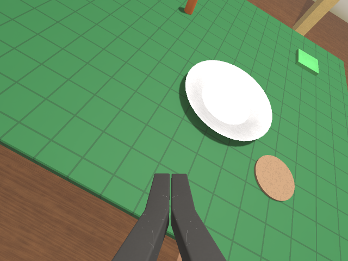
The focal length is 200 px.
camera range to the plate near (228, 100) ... 43.1 cm.
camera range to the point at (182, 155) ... 33.7 cm.
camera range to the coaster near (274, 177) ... 37.2 cm.
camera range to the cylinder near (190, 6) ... 52.8 cm.
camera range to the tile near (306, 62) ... 61.5 cm.
